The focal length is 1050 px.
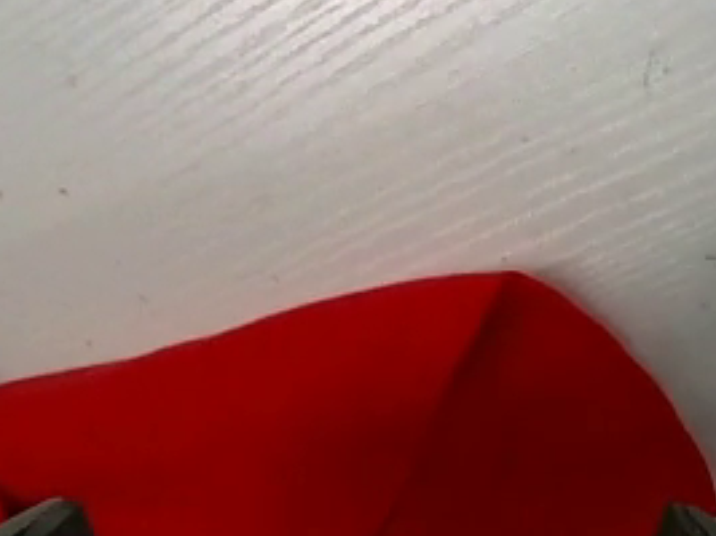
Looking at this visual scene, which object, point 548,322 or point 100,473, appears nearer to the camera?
point 548,322

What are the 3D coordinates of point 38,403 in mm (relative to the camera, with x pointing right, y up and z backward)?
(-71, -30, -235)

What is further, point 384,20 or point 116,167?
point 116,167

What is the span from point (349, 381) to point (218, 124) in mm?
64

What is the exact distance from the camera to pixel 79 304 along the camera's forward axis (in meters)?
0.252

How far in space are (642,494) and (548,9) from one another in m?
0.102

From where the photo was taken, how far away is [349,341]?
8.22 inches

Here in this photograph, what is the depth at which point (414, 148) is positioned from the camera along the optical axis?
22.2 centimetres

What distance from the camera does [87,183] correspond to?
9.62 inches

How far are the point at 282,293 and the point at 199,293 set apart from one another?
0.020 m

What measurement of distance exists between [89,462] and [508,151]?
0.370 ft

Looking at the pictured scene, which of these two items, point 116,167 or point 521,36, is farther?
point 116,167

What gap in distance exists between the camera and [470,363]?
215 millimetres

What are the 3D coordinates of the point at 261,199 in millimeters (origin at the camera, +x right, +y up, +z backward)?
(-21, 14, -234)

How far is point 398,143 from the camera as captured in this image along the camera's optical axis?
22.3 cm

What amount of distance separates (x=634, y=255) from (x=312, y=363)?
6.9 cm

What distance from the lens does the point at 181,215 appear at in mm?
240

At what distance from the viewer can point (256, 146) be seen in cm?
23.2

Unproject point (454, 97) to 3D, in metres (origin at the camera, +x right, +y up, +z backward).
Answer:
(0.020, 0.034, -0.218)

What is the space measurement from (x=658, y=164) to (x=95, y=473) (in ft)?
0.450

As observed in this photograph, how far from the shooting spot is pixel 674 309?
8.43 inches
